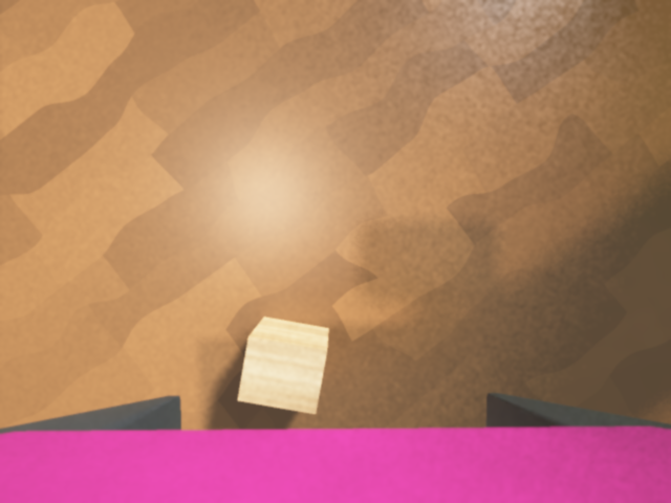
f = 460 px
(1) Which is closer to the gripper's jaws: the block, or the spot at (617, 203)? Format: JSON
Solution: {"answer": "block"}
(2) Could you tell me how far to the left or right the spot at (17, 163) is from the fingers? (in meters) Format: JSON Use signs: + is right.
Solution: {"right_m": -0.133}
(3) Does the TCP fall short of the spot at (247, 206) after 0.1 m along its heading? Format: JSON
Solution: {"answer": false}
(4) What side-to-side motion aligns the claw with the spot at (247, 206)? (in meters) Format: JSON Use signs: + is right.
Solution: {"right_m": -0.036}
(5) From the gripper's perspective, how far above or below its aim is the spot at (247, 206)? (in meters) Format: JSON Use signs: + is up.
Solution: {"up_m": 0.065}
